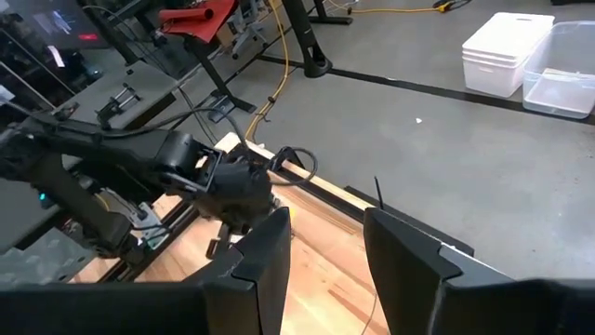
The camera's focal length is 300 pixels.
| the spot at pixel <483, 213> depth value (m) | 1.37 |
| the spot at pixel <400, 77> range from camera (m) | 2.20 |
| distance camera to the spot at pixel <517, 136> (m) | 1.56 |
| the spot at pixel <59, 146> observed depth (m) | 0.41 |
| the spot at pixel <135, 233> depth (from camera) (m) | 0.77 |
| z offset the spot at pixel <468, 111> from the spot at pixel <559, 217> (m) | 0.53 |
